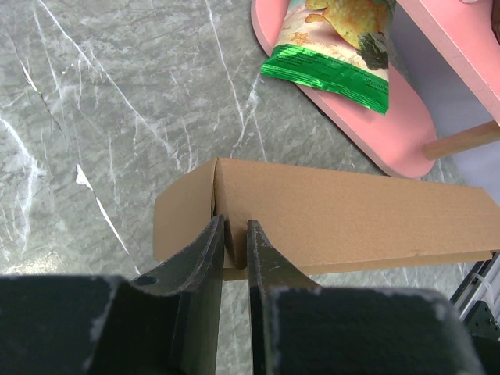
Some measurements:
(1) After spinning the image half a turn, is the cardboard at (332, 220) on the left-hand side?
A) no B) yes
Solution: B
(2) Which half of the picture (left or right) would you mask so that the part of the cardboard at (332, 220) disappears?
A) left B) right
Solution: B
